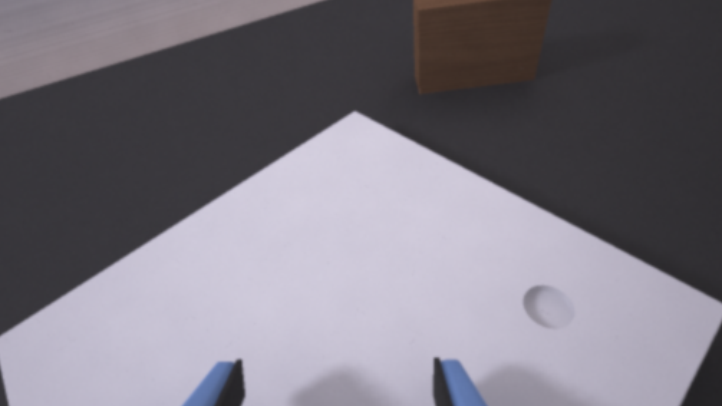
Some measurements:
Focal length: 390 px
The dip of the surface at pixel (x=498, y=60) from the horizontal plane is 90°.
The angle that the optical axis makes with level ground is 47°.
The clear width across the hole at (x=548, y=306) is 0.7in.
